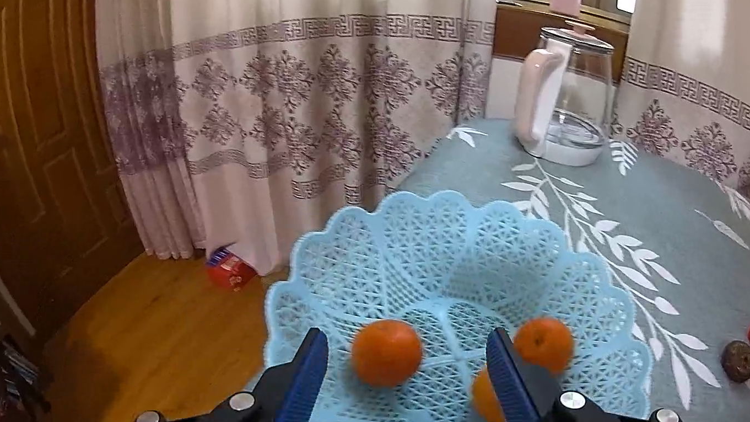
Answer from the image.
is the orange located at (387, 347) over 2 cm wide
Yes.
Let me know the depth of the blue lattice basket located at (452, 268). Report lengths in centimeters. Tell me briefly.
I'd estimate 25.0 cm.
depth of the orange located at (387, 347)
Report lengths in centimeters. Tell me briefly.
Roughly 16.9 cm from the viewpoint.
